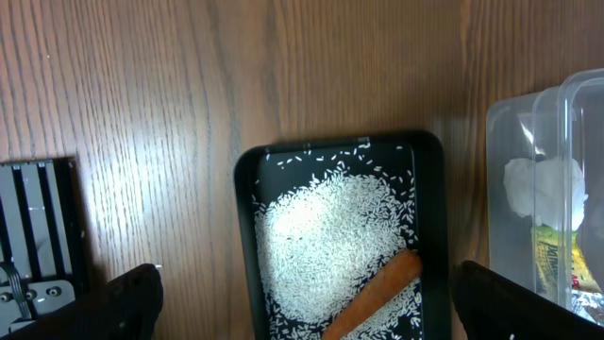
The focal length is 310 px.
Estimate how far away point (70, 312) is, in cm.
6.3
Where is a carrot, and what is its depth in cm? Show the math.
Pixel: (401, 269)
Edges: (363, 289), (379, 307)
Size in the image = sqrt((379 - 363)^2 + (307 - 289)^2) = 24 px
Real size ≈ 2.3 cm
Depth = focal length * real size / size in the image = 310 * 2.3 / 24 = 29.7 cm
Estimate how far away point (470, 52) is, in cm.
30.9
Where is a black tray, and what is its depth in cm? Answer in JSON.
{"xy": [418, 142], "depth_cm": 29.8}
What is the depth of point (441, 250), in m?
0.299
